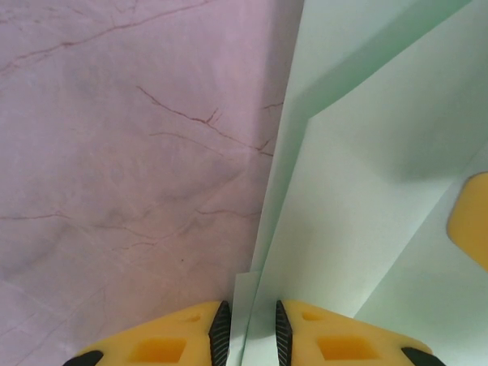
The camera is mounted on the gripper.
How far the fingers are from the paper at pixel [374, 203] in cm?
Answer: approximately 4.8cm
